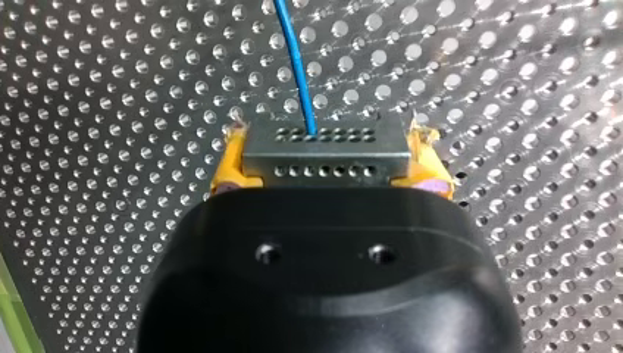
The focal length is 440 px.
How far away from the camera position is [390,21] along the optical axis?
25.2 cm

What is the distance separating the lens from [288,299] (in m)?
0.069

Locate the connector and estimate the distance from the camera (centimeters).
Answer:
(328,156), 12.2 centimeters

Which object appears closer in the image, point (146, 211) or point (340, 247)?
point (340, 247)

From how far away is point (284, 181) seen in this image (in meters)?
0.129

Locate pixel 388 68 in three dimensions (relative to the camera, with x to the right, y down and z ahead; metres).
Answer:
(0.046, -0.067, 0.262)

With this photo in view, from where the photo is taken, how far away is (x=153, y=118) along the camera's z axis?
317 millimetres

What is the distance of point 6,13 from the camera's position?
315 millimetres

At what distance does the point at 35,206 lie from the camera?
38.2cm

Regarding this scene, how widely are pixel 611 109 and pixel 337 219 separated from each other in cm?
22.8

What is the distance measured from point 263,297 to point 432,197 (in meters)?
0.041

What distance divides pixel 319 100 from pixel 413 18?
0.241 feet

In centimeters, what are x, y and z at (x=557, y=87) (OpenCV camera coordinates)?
(13.6, -5.1, 24.3)

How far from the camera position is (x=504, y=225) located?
0.921 feet

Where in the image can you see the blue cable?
(297,66)

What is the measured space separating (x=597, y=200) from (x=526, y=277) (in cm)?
6.5

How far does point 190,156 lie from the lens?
0.321 meters

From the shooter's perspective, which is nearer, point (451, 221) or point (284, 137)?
point (451, 221)
